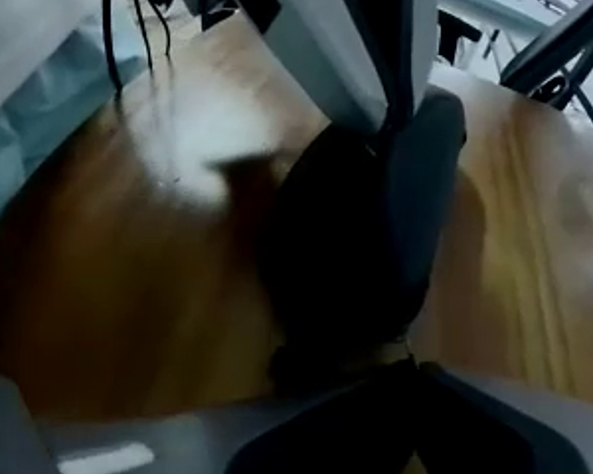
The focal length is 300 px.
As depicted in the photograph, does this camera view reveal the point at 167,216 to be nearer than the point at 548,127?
Yes

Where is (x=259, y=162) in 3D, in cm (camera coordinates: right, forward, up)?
(-2.2, 17.6, 4.1)

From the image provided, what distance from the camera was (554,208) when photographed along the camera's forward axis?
153 mm

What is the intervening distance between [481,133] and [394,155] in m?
0.149

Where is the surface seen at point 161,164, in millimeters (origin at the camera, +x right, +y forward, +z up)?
(-78, 176, 39)

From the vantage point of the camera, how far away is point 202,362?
119 millimetres

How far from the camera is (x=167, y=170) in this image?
0.173 metres

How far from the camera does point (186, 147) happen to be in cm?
18.4

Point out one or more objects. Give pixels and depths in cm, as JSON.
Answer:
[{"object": "case", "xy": [358, 237], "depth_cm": 11.2}]

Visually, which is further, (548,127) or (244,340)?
(548,127)

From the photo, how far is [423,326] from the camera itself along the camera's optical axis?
12.0 centimetres

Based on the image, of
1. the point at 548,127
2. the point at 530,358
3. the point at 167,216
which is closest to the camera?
the point at 530,358

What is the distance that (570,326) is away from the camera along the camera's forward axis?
10.9cm

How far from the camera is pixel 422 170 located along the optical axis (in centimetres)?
11.5

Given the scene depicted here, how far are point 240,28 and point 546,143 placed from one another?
324 millimetres

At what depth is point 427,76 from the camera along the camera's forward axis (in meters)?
0.098

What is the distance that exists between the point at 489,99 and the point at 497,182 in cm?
12.7

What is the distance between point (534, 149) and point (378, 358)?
220 millimetres
